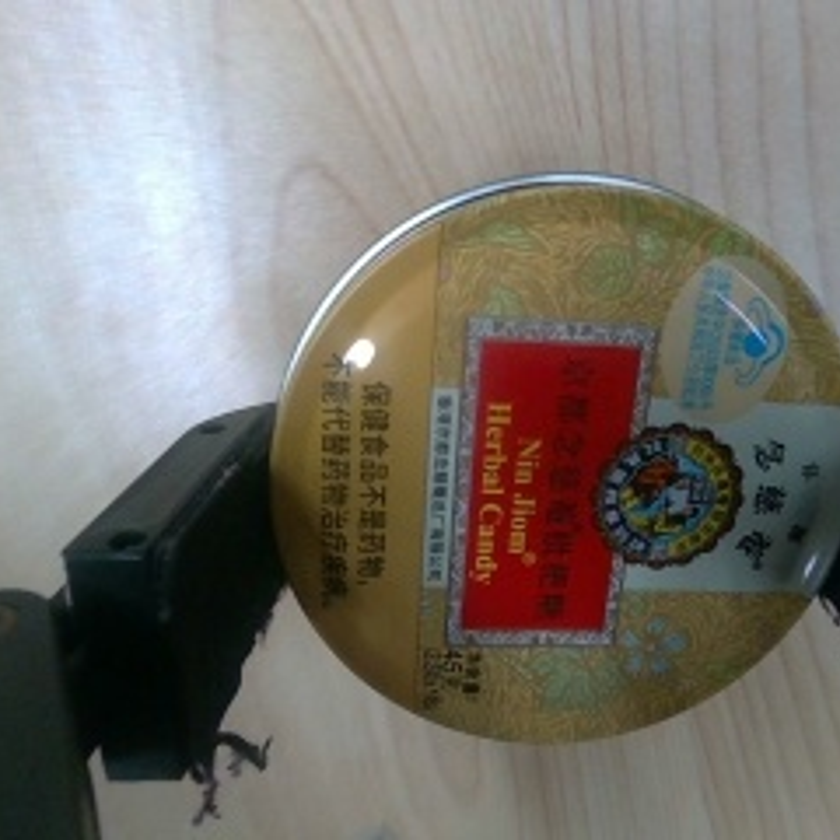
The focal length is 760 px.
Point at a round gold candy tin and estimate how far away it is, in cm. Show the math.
Location: (568, 428)
Endpoints: (567, 176), (567, 740)
Size in pixels = 740 - 176 = 564 px
True size ≈ 6.5 cm
Distance from the camera = focal length × true size / size in pixels = 760 × 6.5 / 564 = 8.8 cm
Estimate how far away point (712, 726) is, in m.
0.16
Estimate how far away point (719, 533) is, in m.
0.09
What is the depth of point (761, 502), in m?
0.09
